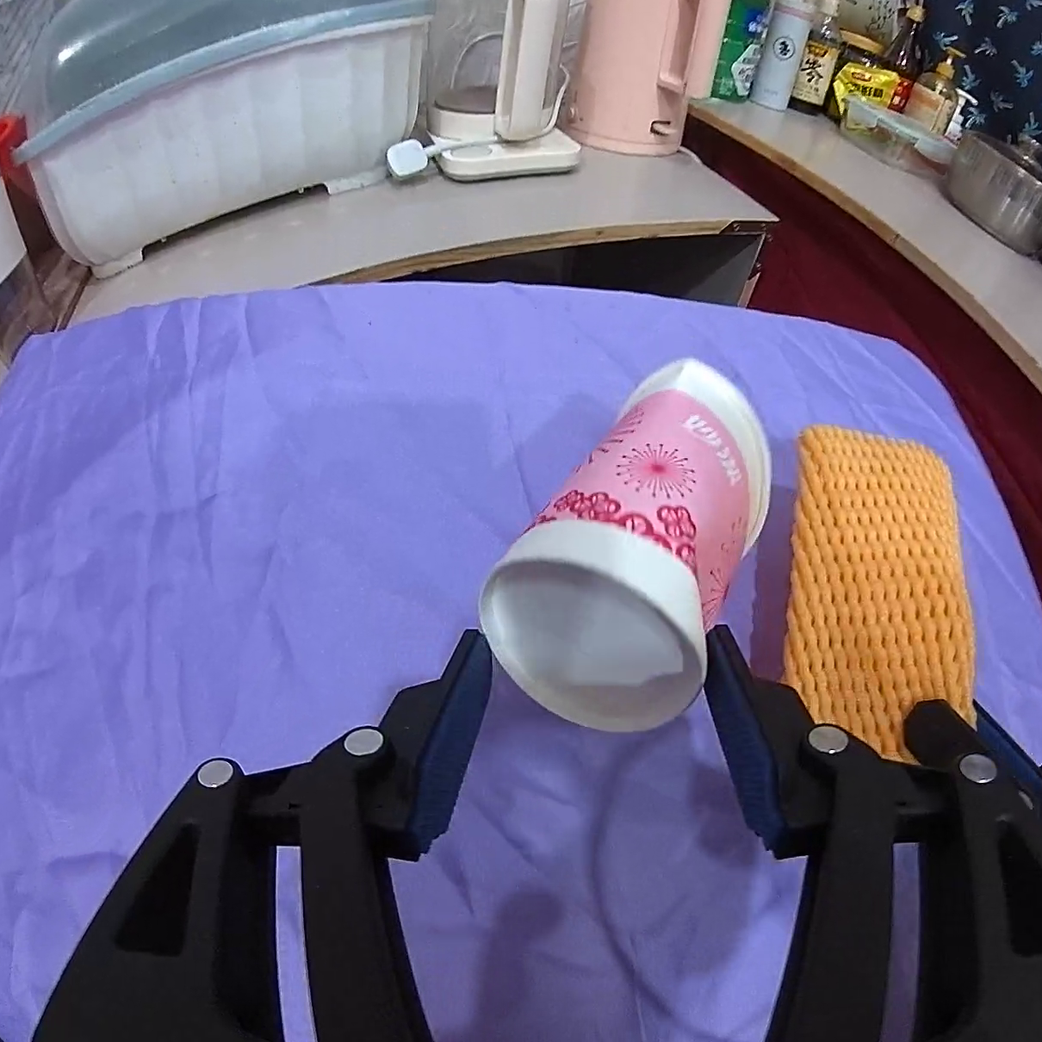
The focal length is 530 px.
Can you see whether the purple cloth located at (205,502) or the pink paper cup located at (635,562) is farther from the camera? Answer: The purple cloth
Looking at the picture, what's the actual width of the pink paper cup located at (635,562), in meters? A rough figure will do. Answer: About 0.04 meters
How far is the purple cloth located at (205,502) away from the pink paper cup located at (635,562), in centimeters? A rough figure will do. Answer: About 19 centimeters
